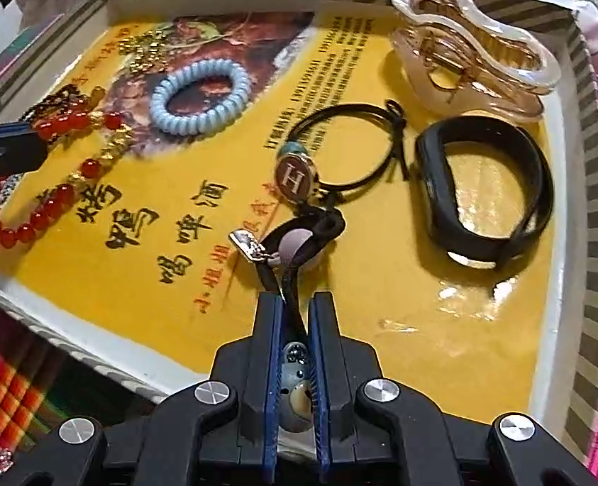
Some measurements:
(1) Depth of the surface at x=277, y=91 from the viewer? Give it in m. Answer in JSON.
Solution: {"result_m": 0.211}
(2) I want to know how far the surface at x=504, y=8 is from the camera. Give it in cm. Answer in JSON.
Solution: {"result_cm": 19.3}
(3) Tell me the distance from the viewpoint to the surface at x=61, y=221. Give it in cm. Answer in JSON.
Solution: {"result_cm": 18.9}
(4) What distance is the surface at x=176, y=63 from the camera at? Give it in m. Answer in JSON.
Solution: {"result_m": 0.238}
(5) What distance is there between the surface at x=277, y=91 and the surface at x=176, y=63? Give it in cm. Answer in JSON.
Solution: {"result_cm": 7.5}
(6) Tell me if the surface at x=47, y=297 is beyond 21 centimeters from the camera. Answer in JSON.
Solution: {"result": false}
